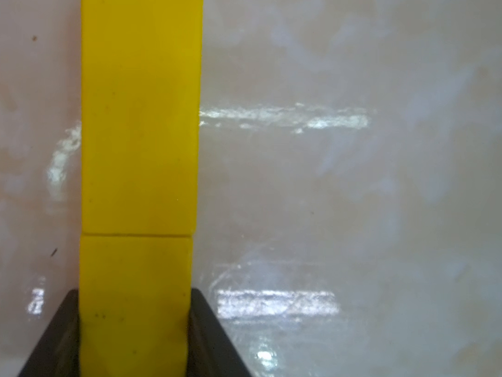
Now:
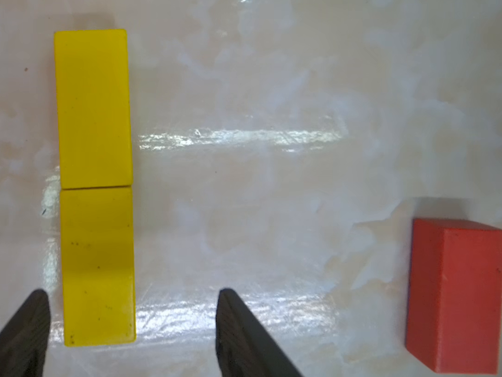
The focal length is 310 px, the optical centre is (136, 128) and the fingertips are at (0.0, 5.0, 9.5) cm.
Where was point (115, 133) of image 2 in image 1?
[172, 155]
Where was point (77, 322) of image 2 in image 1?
out of view
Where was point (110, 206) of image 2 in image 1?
[157, 264]
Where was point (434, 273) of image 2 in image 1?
out of view
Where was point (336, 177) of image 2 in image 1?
[494, 231]
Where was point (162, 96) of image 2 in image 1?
[241, 93]
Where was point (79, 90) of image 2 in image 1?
[120, 79]
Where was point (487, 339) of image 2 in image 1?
out of view
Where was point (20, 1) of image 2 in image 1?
out of view
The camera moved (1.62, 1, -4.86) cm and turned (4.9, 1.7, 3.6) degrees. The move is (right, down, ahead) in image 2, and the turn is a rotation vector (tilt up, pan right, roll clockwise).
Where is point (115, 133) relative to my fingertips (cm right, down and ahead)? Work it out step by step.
Match in image 1: (172, 155)
Lens distortion: small
Without the rotation = (172, 155) rotated by (-4.9, -1.7, -3.6) degrees = (166, 180)
Shift in x = 166 - 115 = 51 px
Pixels from centre = 166 - 136 = 30 px
Depth = (focal length * move right - pixels from centre * move ahead) / shift = (310 * 1.62 - 30 * (-4.86)) / 51 = (502.2 - (-145.8)) / 51 = 648 / 51 = 12.7 cm
Right of the camera = (x - centre x) * depth / focal length = (115 - 136) * 12.7 / 310 = -0.9 cm
Down from the camera = (y - centre y) * depth / focal length = (133 - 128) * 12.7 / 310 = 0.2 cm
From the fingertips = (right, down, depth) - fingertips = (-0.9, 0.2, 12.7) - (0.0, 5.0, 9.5) = (-0.9, -4.8, 3.2) cm
Would closing now pinch that exact spot? no
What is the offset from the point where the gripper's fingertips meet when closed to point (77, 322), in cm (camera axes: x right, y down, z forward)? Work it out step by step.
Match in image 1: out of view, so can't triangulate
Depth: about 12.7 cm
Right of the camera: about -2.4 cm
Down from the camera: about 7.5 cm
From the fingertips = (right, down, depth) - fingertips = (-2.4, 7.5, 12.7) - (0.0, 5.0, 9.5) = (-2.4, 2.5, 3.2) cm
Would closing now pinch that exact spot? no
